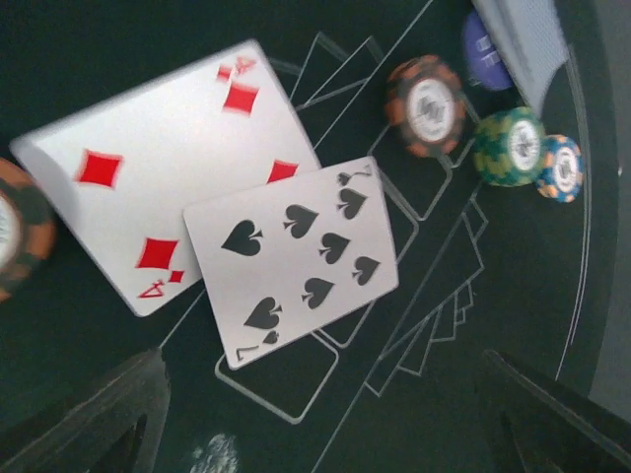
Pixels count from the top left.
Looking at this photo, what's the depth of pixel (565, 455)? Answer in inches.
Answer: 2.4in.
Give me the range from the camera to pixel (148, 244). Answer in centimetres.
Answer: 12.4cm.
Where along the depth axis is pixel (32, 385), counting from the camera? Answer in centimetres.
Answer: 11.0cm.
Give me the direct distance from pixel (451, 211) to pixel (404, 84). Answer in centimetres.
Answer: 7.1cm.
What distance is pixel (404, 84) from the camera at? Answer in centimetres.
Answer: 16.0cm.
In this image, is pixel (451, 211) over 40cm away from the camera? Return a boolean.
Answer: False
